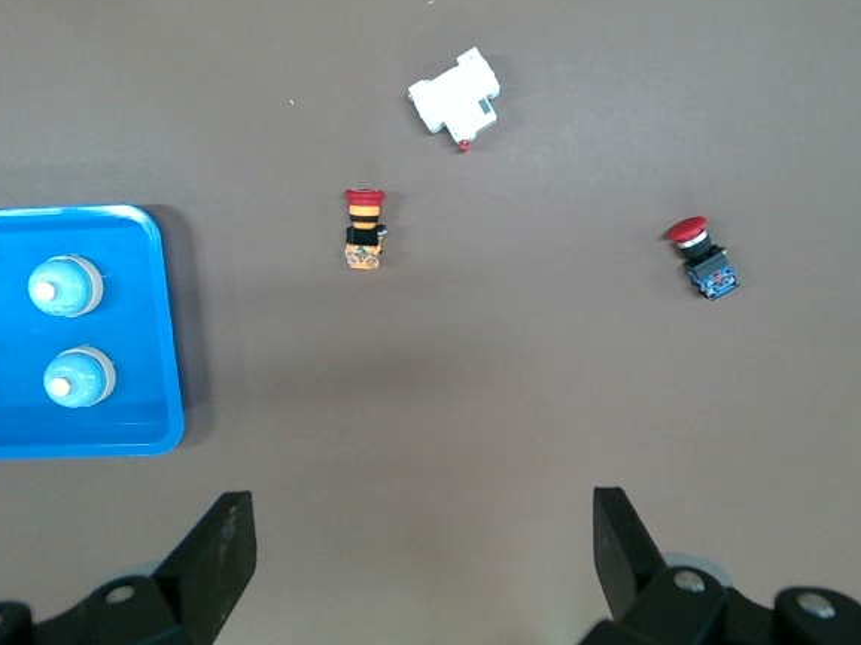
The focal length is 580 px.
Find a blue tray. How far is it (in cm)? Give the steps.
Position in the image: (139, 420)
Edge pixels: (76, 207), (83, 456)
Span in the image = √((83 − 76)² + (456 − 207)²) = 249 px
Physical span ≈ 26.7 cm
Distance from the camera = focal length × physical span ÷ span in the image = 580 × 26.7 ÷ 249 = 62.2 cm
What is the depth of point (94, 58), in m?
0.571
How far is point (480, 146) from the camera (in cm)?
57.2
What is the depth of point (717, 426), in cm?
61.3
